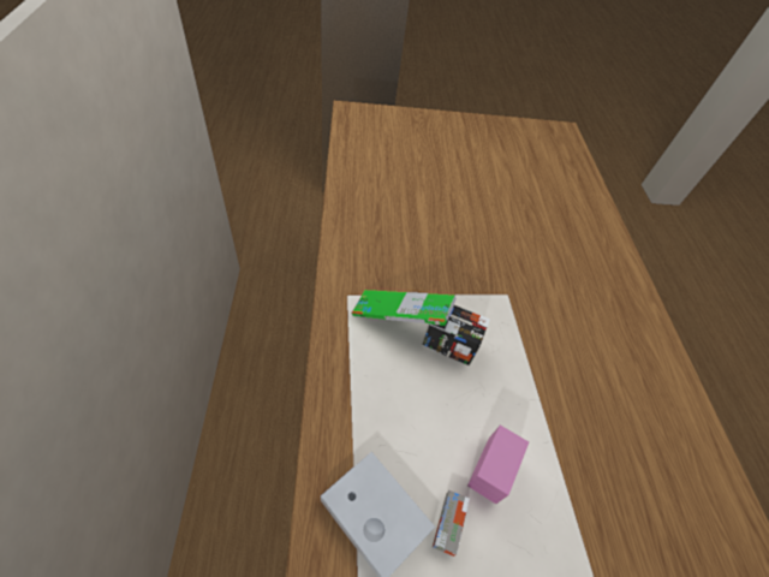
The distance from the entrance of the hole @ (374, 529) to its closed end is 0.007 m.
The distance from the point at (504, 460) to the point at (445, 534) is 0.109 m.
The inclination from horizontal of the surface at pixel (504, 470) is 0°.
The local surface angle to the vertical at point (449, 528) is 90°.
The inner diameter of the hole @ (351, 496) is 0.010 m.
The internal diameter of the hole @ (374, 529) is 0.025 m.
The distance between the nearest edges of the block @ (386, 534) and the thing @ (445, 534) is 0.005 m.
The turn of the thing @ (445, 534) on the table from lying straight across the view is 70°.
